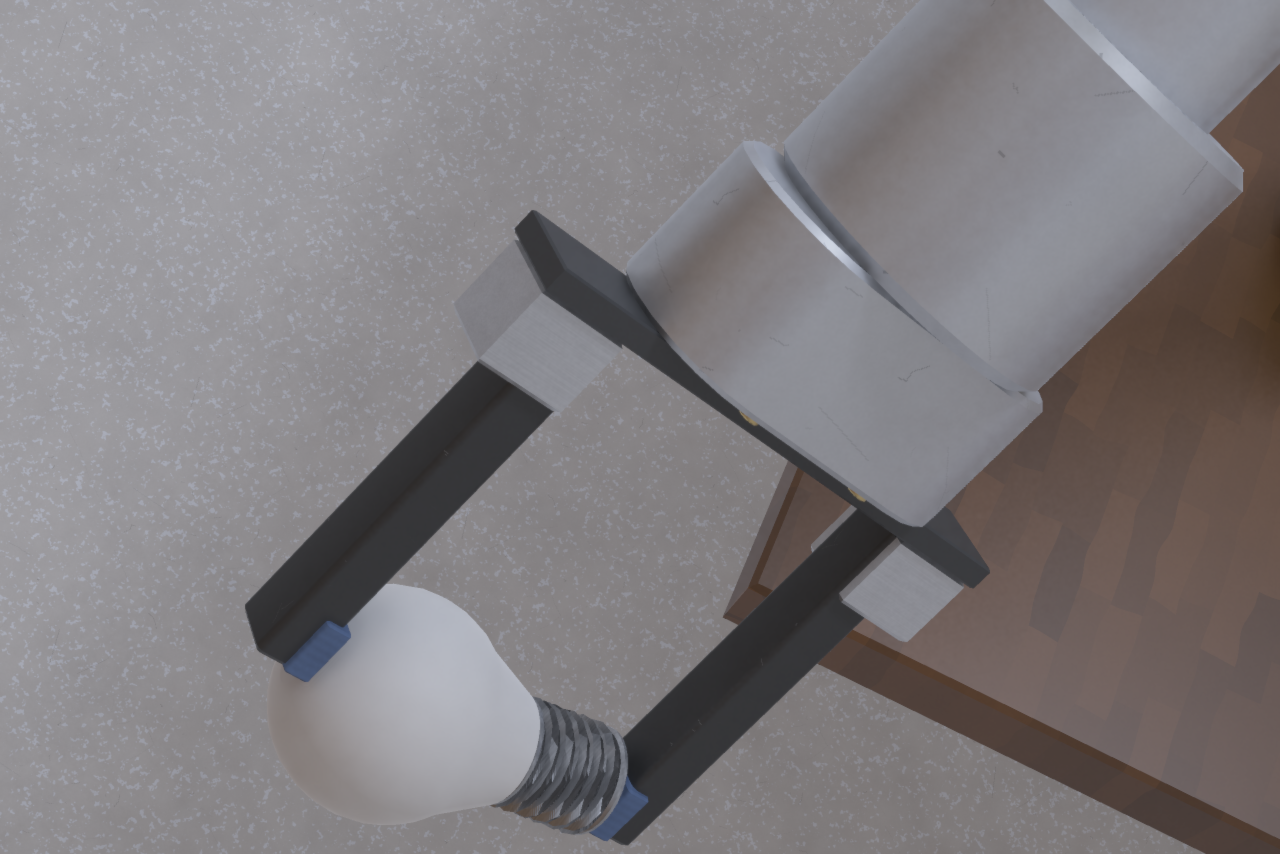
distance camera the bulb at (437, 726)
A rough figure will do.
531 millimeters
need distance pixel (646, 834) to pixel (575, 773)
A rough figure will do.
932 millimeters
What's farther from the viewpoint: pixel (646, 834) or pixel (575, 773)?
Pixel (646, 834)
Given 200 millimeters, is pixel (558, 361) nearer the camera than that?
No
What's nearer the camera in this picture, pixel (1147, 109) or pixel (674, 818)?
Pixel (1147, 109)
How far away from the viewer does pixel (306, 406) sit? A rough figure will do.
1538 millimeters
